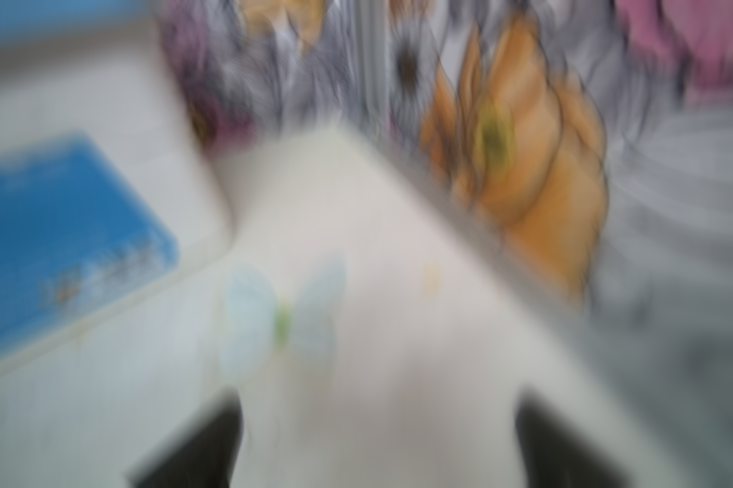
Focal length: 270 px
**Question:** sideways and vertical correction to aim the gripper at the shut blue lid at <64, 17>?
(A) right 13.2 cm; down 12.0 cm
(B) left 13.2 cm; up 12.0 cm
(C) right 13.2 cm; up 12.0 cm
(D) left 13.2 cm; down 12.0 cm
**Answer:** (B)

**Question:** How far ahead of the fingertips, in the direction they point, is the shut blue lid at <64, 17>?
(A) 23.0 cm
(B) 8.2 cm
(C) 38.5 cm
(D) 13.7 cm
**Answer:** (B)

